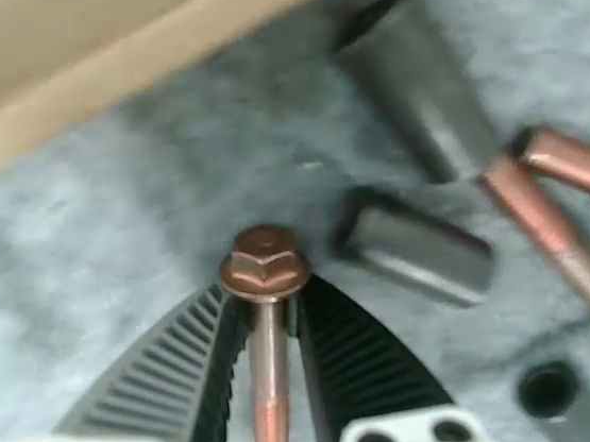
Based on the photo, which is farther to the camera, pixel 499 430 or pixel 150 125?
pixel 499 430

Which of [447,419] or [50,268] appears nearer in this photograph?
[447,419]

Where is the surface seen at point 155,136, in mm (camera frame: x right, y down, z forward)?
(-32, -19, 112)

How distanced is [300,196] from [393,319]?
4.6 centimetres

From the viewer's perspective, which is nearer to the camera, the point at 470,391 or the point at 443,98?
the point at 443,98

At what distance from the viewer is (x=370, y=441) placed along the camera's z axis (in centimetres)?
7.3

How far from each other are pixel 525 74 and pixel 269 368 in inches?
3.64

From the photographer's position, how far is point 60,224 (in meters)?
0.122

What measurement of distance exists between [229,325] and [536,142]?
0.260 feet

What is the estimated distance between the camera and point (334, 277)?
12.9 cm

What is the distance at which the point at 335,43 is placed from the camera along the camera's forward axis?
10.2 centimetres

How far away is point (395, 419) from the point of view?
7.5 cm

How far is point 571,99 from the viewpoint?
0.357 ft

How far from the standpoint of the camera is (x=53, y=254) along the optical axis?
0.125 metres

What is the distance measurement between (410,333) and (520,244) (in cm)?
3.8

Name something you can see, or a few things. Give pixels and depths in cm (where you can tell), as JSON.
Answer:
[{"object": "cardboard box", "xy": [127, 75]}, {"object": "dark cylindrical sleeve", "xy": [413, 250], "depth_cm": 11.3}, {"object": "bolt", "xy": [265, 272], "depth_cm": 11.0}]

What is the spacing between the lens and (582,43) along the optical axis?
104 mm

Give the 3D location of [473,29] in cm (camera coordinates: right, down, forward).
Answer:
(3.8, -4.1, 10.2)
